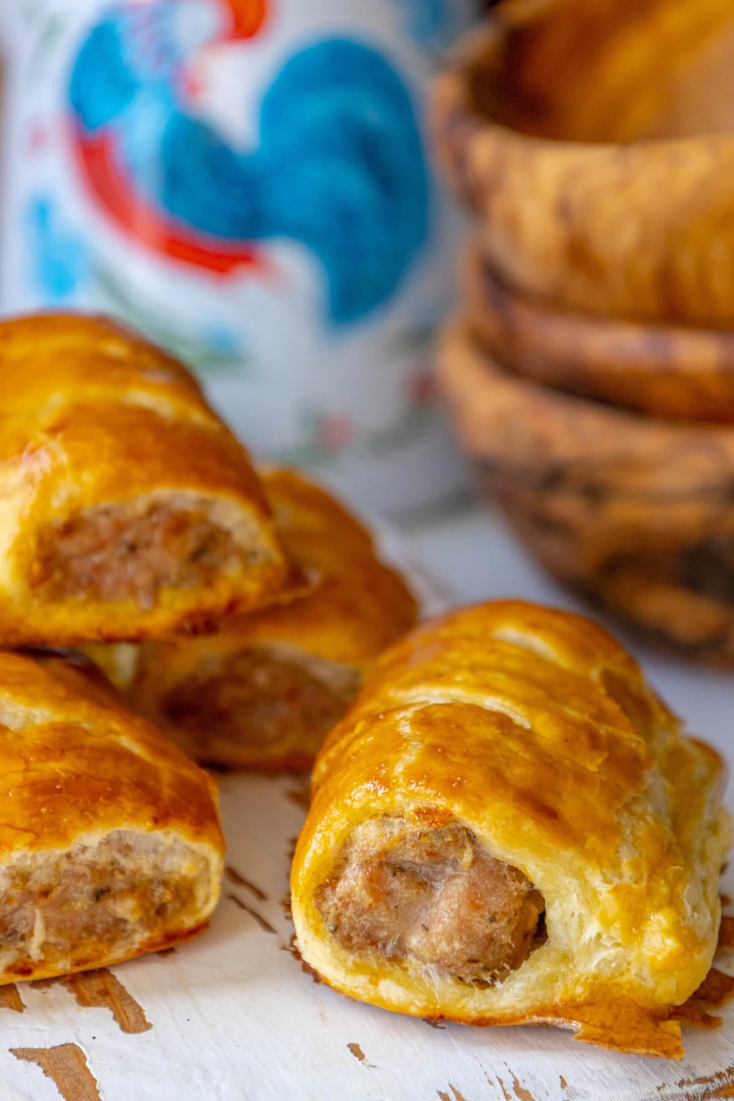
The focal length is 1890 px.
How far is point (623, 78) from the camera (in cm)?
37.7
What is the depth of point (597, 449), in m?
0.32
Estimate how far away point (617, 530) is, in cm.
32.2
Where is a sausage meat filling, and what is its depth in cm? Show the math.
Position in the image: (136, 550)
Opposite edges: (35, 564), (255, 546)
Apparent size = √((255 - 35)² + (564 - 546)²) = 221 px
True size ≈ 3.2 cm
Depth = focal length · true size / apparent size = 1890 · 3.2 / 221 = 27.4 cm
